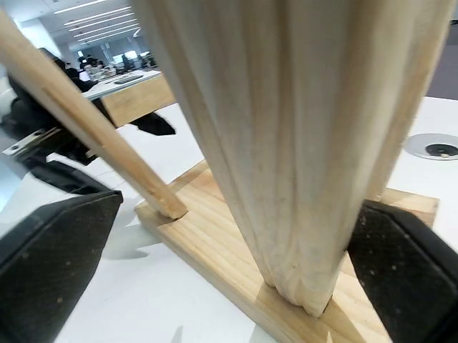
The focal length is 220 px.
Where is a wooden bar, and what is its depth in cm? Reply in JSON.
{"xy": [37, 73], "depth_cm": 13.7}
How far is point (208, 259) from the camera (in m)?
0.176
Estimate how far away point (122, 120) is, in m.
0.205
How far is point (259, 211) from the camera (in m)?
0.072
